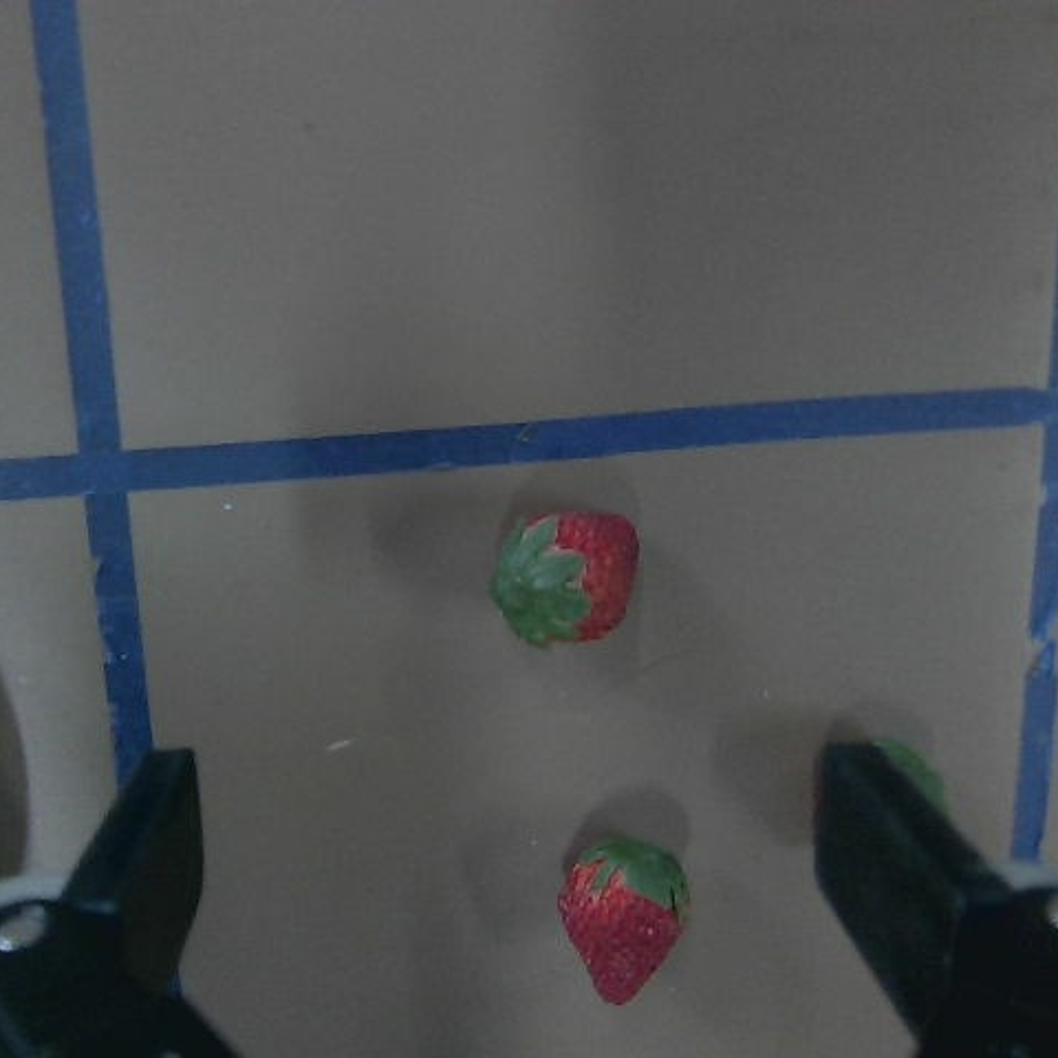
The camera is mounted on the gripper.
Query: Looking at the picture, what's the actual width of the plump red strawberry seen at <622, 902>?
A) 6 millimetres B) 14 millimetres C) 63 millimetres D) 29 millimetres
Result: D) 29 millimetres
